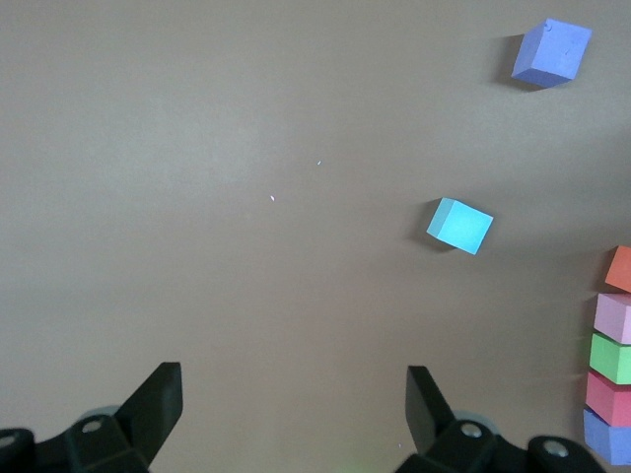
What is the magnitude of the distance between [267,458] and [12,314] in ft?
1.642

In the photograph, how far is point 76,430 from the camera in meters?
0.104

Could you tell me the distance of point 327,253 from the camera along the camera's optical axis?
606 mm

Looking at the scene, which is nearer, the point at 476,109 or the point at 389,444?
the point at 476,109

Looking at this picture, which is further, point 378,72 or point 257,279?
point 257,279

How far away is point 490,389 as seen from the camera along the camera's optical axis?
642 millimetres

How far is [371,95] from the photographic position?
1.841ft

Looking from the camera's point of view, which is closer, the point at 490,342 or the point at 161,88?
the point at 161,88

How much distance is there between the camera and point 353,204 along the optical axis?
591 mm

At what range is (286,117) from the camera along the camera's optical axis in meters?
0.569

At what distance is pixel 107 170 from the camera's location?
23.20 inches

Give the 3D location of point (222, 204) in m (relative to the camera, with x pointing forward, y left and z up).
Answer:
(0.595, 0.150, 0.057)

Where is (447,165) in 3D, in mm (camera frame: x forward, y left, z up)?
(577, -194, 115)

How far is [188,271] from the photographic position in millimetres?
616

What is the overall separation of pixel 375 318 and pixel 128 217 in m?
0.427

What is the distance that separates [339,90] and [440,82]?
0.147 meters

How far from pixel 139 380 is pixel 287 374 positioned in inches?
10.09

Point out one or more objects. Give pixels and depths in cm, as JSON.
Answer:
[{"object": "light blue block", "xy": [459, 226], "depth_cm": 53.3}, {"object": "loose purple block", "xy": [549, 51], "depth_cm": 49.1}]
